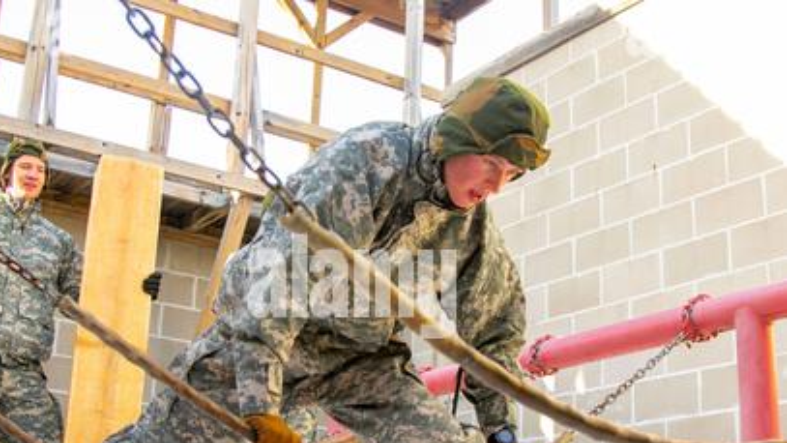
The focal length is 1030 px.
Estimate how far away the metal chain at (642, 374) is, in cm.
303.9
